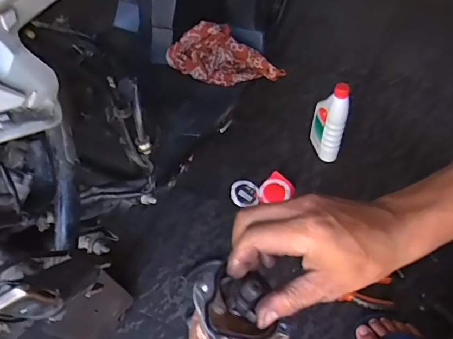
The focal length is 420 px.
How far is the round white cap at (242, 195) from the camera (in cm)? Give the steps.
Opposite edges: (229, 193), (258, 193)
Real size: about 6.5 cm
Apparent size = 258 - 229 = 29 px
Distance from the camera = focal length * real size / apparent size = 420 * 6.5 / 29 = 94.1 cm
